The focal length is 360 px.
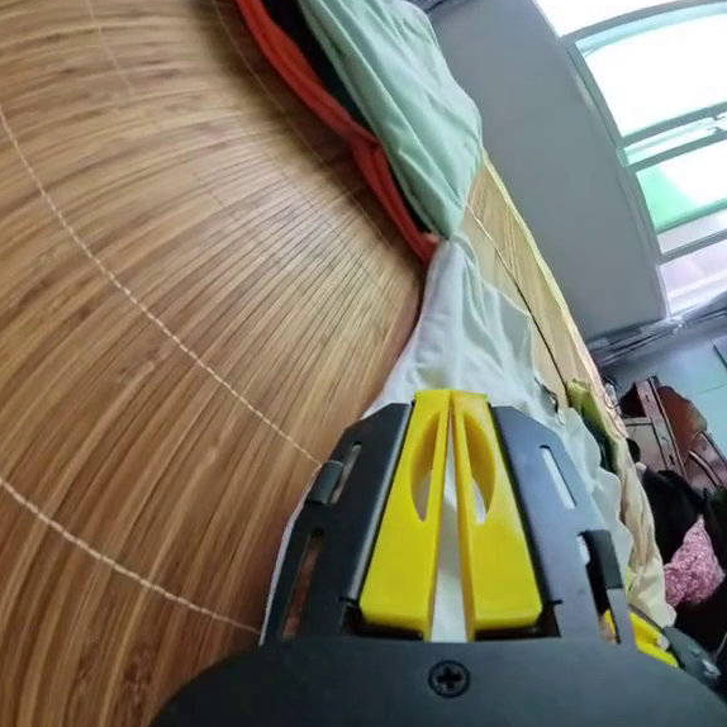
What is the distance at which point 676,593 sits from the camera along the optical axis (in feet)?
1.567

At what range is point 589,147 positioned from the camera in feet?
5.298

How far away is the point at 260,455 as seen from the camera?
0.133m

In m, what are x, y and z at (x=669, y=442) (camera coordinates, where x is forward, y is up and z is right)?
(1.591, -0.449, 1.827)

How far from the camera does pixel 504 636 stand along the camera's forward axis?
0.051 meters

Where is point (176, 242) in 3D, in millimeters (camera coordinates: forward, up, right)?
(140, 51, -80)

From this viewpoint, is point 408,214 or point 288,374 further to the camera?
point 408,214

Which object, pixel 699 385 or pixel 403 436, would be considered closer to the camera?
pixel 403 436

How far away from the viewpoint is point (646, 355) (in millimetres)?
2229

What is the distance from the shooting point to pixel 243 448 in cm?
12.9

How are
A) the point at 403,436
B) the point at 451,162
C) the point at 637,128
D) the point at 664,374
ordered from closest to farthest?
the point at 403,436, the point at 451,162, the point at 637,128, the point at 664,374

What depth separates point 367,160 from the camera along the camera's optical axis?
0.955ft

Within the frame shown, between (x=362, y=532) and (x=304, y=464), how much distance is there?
0.078m

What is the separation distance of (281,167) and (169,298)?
13.3 centimetres

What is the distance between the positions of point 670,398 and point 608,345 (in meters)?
0.644

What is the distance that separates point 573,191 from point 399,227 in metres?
2.140

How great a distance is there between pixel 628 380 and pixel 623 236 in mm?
1111

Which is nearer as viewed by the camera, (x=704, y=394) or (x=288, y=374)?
(x=288, y=374)

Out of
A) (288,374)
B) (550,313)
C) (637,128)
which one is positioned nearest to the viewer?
(288,374)

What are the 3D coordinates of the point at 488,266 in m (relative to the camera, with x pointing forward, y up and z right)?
(0.502, 0.148, 0.179)

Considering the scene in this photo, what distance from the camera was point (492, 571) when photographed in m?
0.060

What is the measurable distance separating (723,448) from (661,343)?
1.011m

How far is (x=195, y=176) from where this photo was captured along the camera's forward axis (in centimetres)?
15.9
